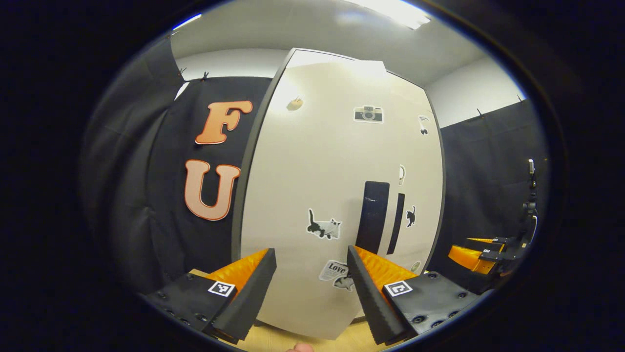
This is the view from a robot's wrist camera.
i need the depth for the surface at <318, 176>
25.5 cm
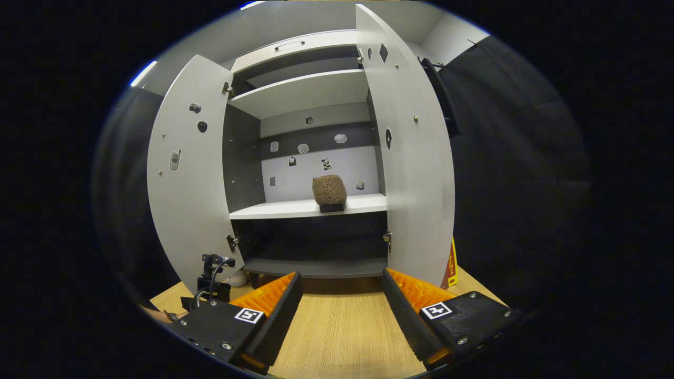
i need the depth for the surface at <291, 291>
10.8 cm
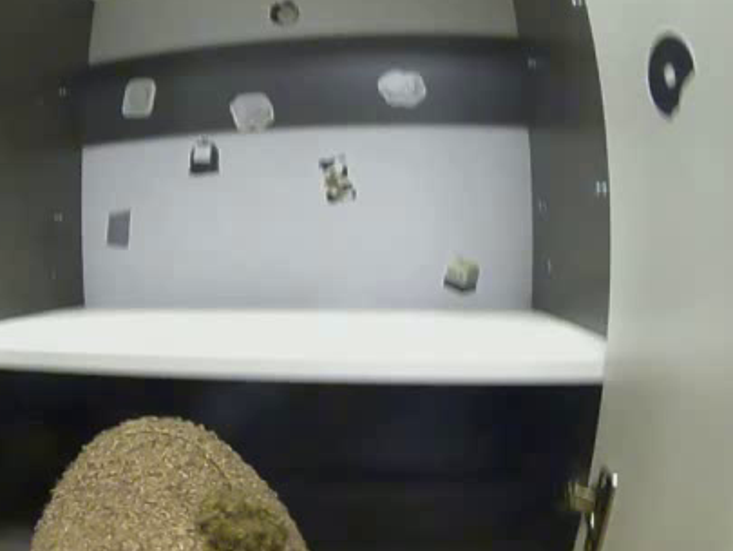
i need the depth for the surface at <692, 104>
20.3 cm
